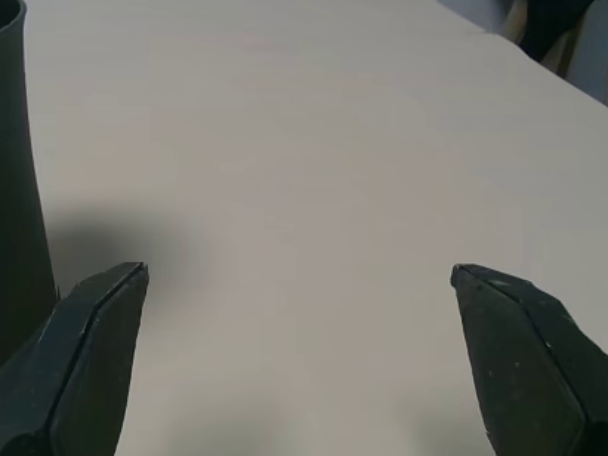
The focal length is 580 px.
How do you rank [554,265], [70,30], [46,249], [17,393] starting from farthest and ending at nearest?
[70,30] > [554,265] > [46,249] > [17,393]

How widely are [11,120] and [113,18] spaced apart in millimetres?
407

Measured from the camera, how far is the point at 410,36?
50.2cm

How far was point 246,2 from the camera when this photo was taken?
1.846 ft

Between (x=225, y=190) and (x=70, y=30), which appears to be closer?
(x=225, y=190)

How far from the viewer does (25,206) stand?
163 millimetres

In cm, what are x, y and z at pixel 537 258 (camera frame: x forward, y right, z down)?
(26.3, 10.1, 1.3)

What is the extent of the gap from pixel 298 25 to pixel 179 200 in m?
0.287

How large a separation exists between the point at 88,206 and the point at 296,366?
5.39 inches

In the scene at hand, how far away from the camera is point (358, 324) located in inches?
8.74

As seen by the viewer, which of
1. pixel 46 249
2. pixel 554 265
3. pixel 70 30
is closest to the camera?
pixel 46 249

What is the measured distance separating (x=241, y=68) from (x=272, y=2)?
175mm

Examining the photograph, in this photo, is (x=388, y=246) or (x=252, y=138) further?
(x=252, y=138)

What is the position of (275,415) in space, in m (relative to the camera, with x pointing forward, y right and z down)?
(0.186, -0.009, 0.060)

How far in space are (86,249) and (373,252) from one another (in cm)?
12.6

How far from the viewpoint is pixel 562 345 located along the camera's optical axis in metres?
0.094

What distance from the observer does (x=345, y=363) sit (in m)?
0.206

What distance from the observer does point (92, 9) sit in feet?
1.734

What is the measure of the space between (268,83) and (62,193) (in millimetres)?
177

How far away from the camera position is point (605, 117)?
0.389 m

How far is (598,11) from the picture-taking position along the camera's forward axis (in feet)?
5.774

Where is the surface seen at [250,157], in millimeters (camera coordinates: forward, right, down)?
(320, -29, -39)

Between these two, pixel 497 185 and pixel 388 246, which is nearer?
pixel 388 246
